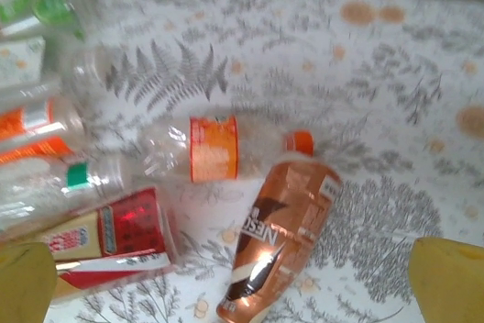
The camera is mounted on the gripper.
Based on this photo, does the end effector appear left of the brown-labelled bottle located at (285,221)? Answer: yes
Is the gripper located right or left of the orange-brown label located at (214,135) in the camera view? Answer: right
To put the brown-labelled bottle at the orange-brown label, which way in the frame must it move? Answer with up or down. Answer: up
